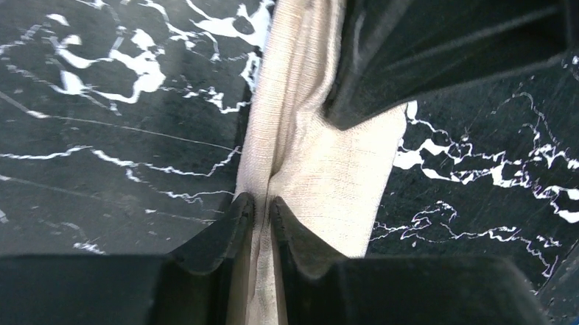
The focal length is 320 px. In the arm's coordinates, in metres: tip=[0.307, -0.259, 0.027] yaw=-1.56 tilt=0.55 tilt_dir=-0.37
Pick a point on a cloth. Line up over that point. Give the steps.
Cloth: at (317, 165)
Spot straight below the gripper: (259, 198)
Gap right in the image ≈ 0.028 m
Gap up in the image ≈ 0.014 m
Image right, in the arm's axes = (cos(yaw), sin(yaw)) = (cos(-1.56), sin(-1.56)) = (0.011, -1.000)
Image up, in the arm's axes = (-sin(yaw), cos(yaw)) = (1.000, 0.011)
Move = gap right * image right + gap up * image up = 0.028 * (0.011, -1.000) + 0.014 * (1.000, 0.011) = (0.014, -0.028) m
Goal = tip + move = (0.307, -0.259) + (0.014, -0.028) = (0.321, -0.287) m
Length of the move = sqrt(0.014^2 + (-0.028)^2) = 0.031 m
Lined up before the move (within 0.02 m)? 0.031 >= 0.02, so no
